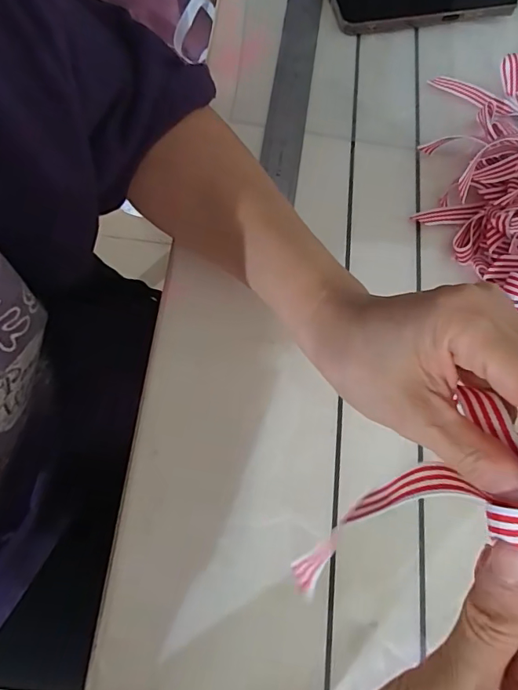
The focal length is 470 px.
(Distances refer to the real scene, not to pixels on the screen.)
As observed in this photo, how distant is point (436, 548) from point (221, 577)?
4.67 inches

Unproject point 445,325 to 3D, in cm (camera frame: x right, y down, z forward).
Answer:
(6.6, -0.8, 15.7)

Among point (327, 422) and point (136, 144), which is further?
point (327, 422)

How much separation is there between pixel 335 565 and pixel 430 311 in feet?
0.579

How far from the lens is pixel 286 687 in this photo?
263mm

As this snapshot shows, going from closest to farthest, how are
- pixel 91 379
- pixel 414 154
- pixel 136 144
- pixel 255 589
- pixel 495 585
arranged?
pixel 495 585, pixel 136 144, pixel 255 589, pixel 414 154, pixel 91 379

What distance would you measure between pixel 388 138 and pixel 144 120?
177 mm

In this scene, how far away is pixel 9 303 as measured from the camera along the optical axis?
286 mm

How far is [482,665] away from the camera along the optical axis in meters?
0.150

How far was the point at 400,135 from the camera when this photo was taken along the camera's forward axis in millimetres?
320

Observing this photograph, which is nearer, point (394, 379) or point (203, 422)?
point (394, 379)

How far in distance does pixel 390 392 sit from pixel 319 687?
0.171 metres

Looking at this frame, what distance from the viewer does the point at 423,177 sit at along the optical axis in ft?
1.077

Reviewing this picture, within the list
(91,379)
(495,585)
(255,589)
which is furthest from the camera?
(91,379)

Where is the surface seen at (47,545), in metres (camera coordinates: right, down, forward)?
(-0.162, 0.154, 0.445)

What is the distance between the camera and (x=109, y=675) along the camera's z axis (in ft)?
0.874

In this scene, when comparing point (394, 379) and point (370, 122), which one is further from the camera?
point (370, 122)

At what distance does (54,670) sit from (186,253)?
0.381 m

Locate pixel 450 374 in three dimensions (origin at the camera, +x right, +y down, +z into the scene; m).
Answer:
(0.071, 0.010, 0.168)

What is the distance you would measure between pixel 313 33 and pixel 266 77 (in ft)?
0.198

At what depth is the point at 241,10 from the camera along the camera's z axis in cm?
34.9

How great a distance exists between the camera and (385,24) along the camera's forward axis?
0.337 meters

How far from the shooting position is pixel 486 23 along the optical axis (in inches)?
13.67
